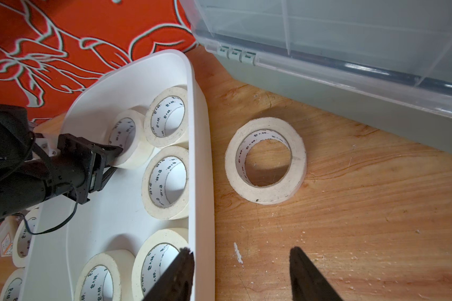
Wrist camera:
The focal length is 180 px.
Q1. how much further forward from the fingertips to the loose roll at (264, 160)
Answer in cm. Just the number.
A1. 19.4

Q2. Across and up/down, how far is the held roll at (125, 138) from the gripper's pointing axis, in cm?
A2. left 25.1, down 5.5

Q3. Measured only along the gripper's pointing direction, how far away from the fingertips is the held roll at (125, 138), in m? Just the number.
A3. 0.298

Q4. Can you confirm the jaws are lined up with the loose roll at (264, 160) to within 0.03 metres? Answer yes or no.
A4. No.

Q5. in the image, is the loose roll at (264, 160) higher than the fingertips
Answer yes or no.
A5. Yes.

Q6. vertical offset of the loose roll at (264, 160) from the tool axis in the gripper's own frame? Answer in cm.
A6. down 4.8

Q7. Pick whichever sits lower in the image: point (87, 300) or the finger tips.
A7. Point (87, 300).

